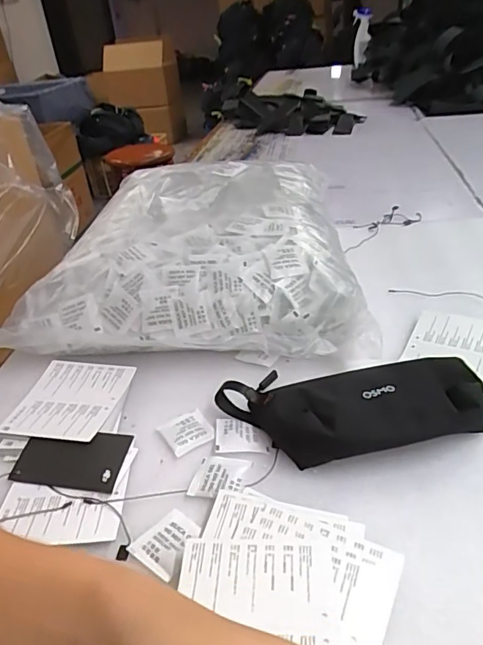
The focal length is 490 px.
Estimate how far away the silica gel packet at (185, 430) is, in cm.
41.2
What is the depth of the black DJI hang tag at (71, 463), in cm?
39.0
